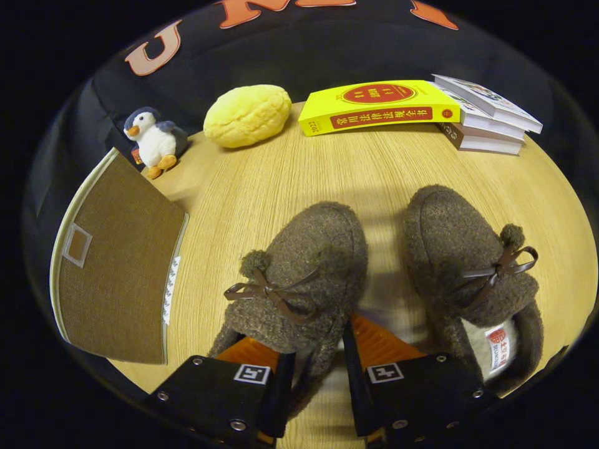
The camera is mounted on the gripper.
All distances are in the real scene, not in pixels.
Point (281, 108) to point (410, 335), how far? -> 40.0 centimetres.
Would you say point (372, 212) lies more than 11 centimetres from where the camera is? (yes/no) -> Yes.
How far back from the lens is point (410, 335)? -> 13.1 centimetres.
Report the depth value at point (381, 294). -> 16.1 centimetres.
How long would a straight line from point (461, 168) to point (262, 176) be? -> 29.1 centimetres.
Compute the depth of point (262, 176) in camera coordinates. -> 29.6 centimetres.
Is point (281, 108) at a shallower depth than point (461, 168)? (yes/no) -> No.
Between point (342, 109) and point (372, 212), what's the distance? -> 20.2 centimetres.
